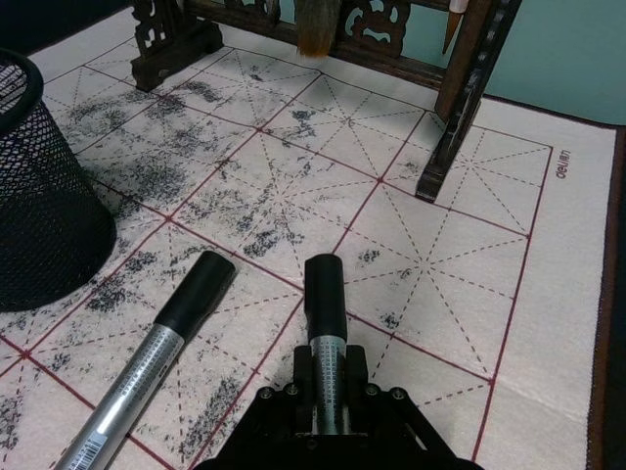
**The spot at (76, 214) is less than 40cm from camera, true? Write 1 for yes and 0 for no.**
1

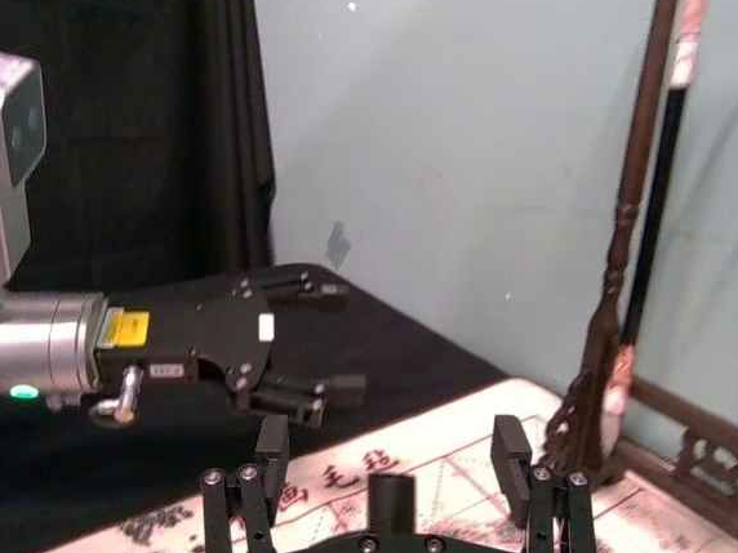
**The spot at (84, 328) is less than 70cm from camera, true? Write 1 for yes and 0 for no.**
1

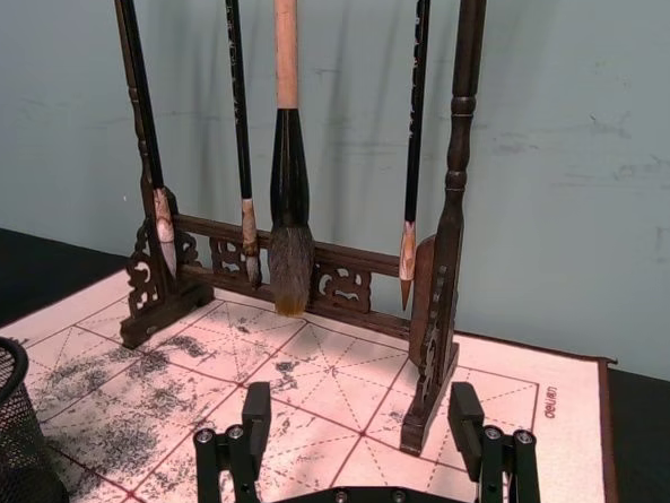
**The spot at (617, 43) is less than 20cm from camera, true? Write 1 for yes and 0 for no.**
0

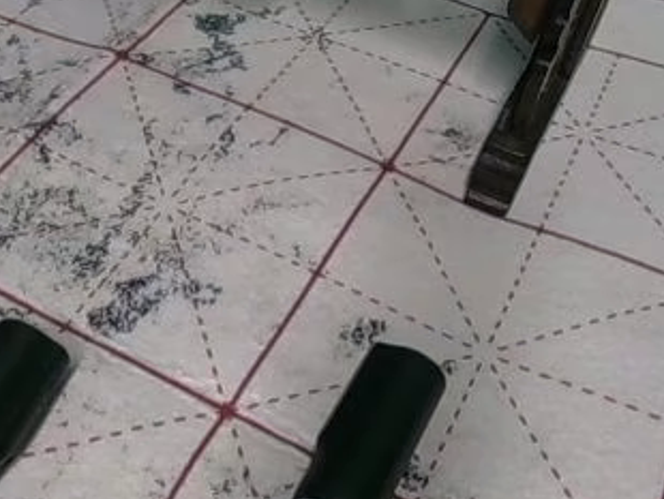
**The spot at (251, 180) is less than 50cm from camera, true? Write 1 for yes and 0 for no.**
1

